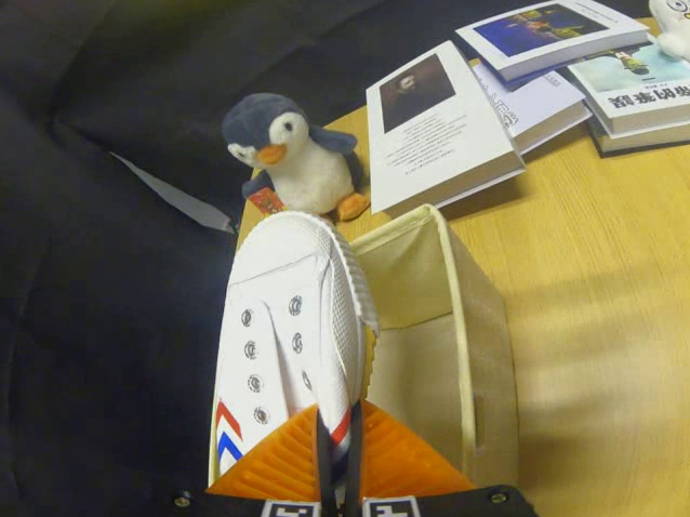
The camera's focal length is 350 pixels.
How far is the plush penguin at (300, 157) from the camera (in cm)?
43.6
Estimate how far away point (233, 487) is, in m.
0.080
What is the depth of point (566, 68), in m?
0.282
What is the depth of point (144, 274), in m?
0.822
